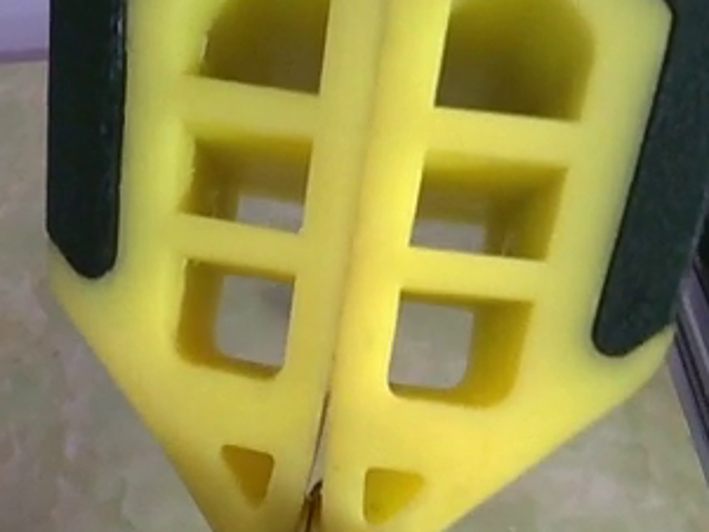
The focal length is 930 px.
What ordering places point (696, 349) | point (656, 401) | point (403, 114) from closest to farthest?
point (403, 114), point (656, 401), point (696, 349)

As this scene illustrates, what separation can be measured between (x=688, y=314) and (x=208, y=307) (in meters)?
0.37

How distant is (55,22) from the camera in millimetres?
71

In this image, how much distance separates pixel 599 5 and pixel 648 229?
1.7 centimetres

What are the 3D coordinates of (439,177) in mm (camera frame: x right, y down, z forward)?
(7, -7, 78)

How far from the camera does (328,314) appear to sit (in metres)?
0.08

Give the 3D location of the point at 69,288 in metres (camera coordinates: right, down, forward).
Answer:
(-0.025, 0.002, 0.078)

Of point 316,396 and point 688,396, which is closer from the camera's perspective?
point 316,396

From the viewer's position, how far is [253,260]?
7.6cm

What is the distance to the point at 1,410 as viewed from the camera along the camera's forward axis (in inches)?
15.47

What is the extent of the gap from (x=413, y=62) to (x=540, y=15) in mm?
11

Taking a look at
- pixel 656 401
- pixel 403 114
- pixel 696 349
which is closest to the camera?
pixel 403 114

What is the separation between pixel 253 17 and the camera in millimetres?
78

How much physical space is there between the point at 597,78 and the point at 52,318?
41.0cm

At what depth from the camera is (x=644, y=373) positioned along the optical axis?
78 mm

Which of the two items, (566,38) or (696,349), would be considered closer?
(566,38)

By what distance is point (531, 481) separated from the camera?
1.147 ft

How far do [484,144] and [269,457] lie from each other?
0.04 meters

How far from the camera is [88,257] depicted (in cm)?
7.6

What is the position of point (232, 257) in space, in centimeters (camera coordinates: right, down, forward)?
(-1.0, -0.1, 7.6)

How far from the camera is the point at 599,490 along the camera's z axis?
346 millimetres

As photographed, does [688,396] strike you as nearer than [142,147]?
No

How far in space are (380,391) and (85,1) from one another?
4.0 cm
